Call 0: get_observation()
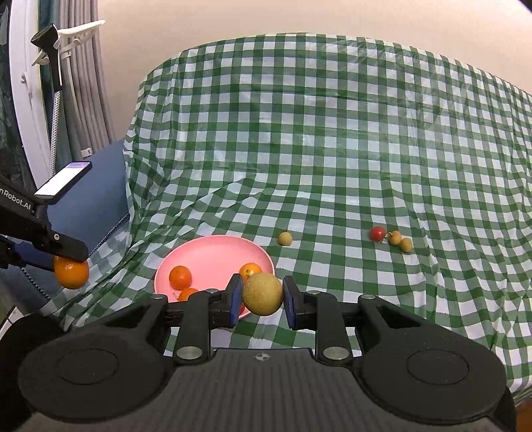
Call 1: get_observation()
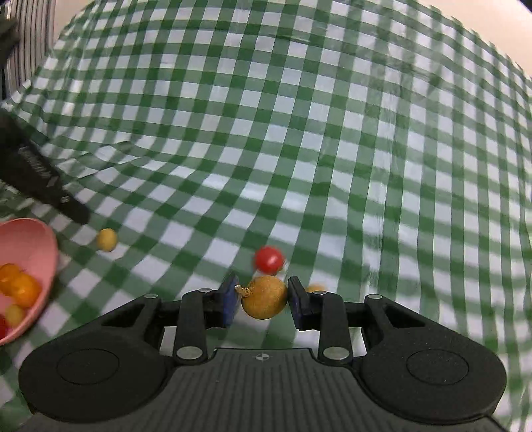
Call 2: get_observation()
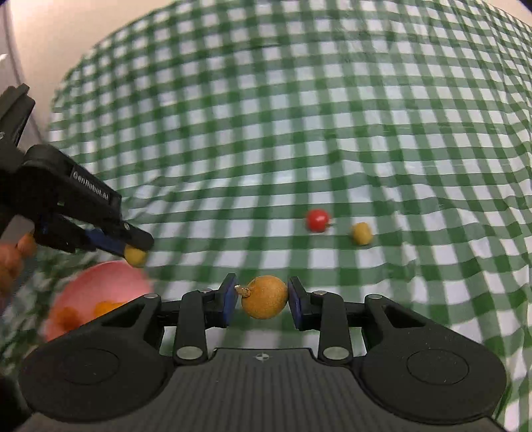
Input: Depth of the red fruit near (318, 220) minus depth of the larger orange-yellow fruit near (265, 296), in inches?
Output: around 7.8 inches
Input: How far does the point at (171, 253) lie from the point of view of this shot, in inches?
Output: around 14.1 inches
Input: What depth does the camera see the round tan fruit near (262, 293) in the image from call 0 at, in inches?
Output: around 4.9 inches
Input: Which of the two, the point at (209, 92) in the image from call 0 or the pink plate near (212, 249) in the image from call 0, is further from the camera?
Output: the point at (209, 92) in the image from call 0
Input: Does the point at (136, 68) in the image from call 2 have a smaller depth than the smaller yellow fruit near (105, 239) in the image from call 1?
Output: no
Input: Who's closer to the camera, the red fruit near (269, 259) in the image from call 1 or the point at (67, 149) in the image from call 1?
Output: the red fruit near (269, 259) in the image from call 1
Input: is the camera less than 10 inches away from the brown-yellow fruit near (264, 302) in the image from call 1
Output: yes
